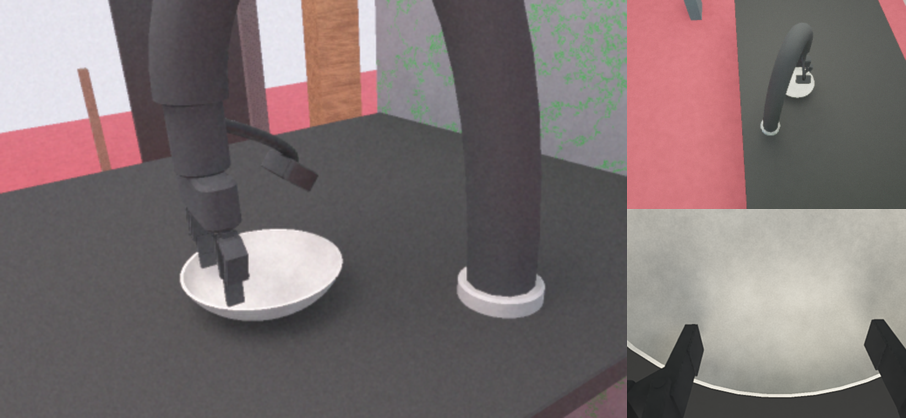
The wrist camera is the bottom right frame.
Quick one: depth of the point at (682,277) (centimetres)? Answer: Approximately 13.2 cm.
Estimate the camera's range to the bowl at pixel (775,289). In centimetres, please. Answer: Approximately 14.7 cm.
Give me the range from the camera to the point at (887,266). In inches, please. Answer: Approximately 5.2 in.
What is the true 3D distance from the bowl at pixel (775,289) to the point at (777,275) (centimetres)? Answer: Approximately 1.0 cm.
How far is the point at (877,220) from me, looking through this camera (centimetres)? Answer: Approximately 12.3 cm.
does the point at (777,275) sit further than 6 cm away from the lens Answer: Yep.
